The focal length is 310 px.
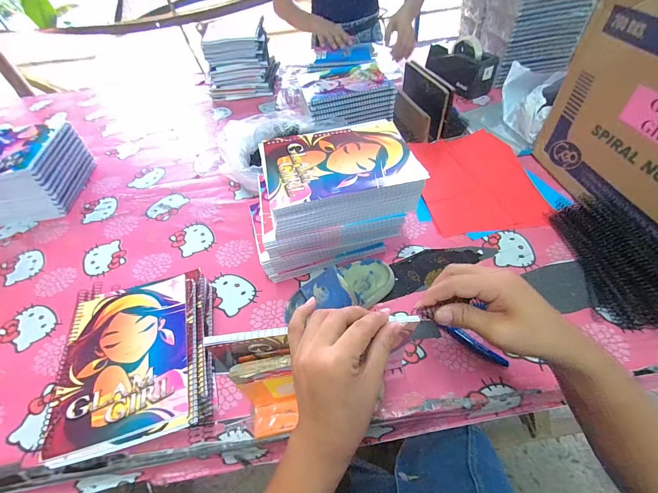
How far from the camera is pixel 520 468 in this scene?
39.71 inches

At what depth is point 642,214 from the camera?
17.97 inches

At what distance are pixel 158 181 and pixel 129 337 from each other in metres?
0.449

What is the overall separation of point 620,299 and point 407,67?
0.670 meters

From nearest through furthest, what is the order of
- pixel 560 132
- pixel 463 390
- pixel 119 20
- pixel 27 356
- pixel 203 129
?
pixel 463 390 < pixel 27 356 < pixel 560 132 < pixel 203 129 < pixel 119 20

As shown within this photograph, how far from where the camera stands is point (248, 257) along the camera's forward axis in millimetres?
549

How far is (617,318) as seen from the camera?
0.413 metres

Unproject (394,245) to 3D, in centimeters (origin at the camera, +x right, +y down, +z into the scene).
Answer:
(11.4, -0.2, 53.5)

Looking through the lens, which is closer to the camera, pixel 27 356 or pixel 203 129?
pixel 27 356

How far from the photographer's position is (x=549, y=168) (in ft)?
2.023

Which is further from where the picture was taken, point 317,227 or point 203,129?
point 203,129

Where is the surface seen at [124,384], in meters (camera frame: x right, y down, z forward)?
(-0.241, 0.162, 0.364)

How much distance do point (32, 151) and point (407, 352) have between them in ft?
2.666

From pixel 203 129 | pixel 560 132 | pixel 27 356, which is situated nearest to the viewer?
pixel 27 356

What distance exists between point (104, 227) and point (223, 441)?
507 mm

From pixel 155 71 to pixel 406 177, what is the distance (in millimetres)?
1778

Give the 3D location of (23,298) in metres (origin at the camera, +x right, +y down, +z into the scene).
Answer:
(-0.521, 0.089, 0.529)

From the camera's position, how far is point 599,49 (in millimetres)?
483

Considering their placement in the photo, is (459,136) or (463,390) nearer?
(463,390)

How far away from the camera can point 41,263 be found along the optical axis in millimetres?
584

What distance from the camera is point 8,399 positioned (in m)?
0.415

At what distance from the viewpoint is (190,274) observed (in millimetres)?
478

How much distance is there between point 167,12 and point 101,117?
2.842 feet
